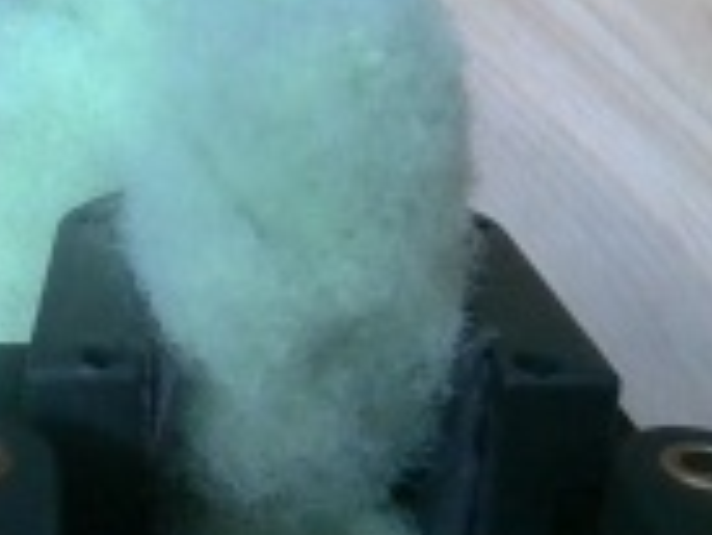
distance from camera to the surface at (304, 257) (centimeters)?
7.7 cm
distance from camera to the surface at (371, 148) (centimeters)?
7.7 cm
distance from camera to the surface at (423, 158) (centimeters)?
8.0 cm
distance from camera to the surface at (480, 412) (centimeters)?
8.1 cm
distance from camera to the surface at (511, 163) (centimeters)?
22.7 cm
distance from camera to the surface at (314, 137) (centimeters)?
7.6 cm
